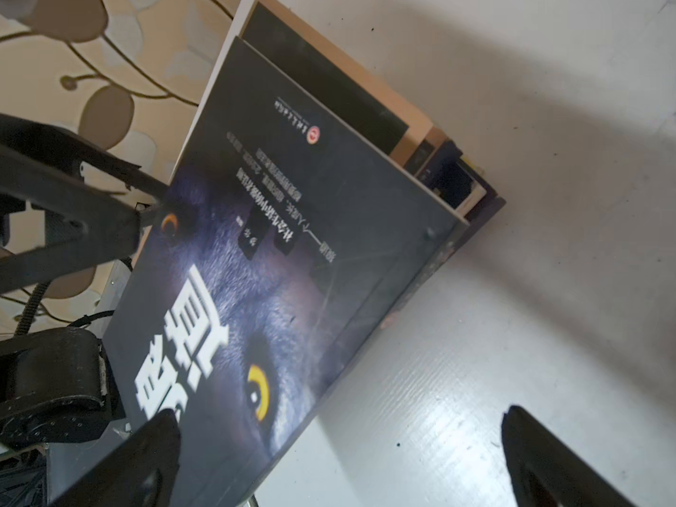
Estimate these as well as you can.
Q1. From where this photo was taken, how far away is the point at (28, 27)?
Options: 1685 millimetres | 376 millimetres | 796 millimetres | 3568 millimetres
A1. 376 millimetres

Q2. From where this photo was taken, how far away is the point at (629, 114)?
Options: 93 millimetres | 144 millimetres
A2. 144 millimetres

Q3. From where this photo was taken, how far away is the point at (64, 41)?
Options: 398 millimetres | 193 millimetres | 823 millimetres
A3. 398 millimetres

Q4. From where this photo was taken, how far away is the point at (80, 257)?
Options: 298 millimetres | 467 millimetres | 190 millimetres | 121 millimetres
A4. 121 millimetres

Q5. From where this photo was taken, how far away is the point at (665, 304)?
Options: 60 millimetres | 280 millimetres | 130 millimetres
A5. 130 millimetres

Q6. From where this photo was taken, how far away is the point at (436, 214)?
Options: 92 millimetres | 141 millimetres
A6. 92 millimetres

